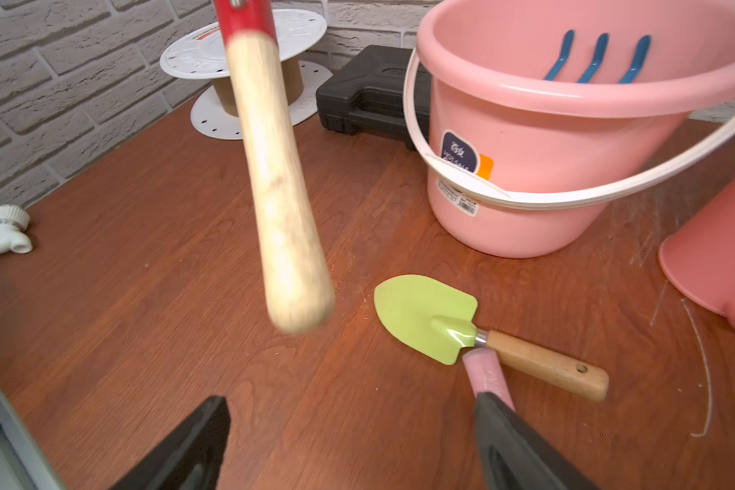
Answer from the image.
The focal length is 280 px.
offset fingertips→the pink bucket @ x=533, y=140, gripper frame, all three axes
right by 11.6 centimeters / up by 6.5 centimeters / forward by 13.5 centimeters
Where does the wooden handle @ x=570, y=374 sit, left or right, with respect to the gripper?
right
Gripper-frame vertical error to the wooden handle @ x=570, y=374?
down by 8.1 centimeters
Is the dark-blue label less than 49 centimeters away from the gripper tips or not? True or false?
true
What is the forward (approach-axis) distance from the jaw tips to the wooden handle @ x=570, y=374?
8.8 centimeters
